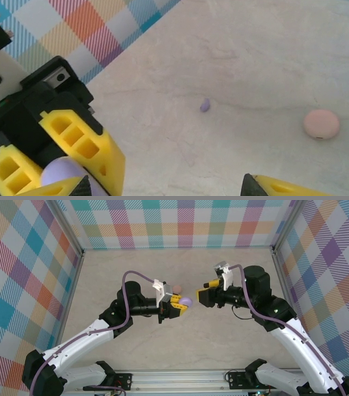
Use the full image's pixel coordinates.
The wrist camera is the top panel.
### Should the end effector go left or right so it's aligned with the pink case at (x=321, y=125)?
Right

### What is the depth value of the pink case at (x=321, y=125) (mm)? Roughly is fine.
413 mm

